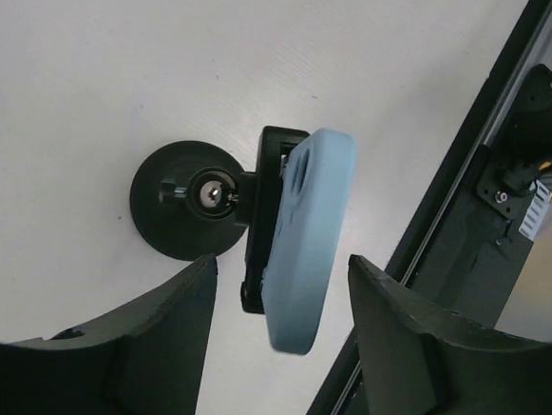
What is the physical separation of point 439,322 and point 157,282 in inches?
12.10

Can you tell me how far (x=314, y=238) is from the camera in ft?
0.37

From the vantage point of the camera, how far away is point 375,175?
41.0 centimetres

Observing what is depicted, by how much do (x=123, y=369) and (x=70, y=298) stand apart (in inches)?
12.09

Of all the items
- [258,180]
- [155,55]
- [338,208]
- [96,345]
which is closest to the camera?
[96,345]

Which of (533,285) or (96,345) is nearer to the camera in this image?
(96,345)

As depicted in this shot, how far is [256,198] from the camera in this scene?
18.4 centimetres

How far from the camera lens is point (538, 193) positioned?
1.530 ft

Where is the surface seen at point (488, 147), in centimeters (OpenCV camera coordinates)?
(25.8, -7.3, 44.4)

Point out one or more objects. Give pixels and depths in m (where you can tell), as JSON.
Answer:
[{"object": "mid-tabletop stand", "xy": [184, 200]}, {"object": "phone", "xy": [308, 233], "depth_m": 0.114}]

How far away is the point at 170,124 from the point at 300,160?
24.9 centimetres

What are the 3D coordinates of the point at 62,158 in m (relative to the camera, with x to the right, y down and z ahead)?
(-0.187, -0.043, 0.330)

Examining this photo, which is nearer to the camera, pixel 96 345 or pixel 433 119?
pixel 96 345

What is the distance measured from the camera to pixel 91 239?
0.33 metres

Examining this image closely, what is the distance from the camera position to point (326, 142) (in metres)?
0.12

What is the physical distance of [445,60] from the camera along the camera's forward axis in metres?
0.44

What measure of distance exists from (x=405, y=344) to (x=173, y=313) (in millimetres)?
56

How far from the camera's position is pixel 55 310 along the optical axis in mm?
324
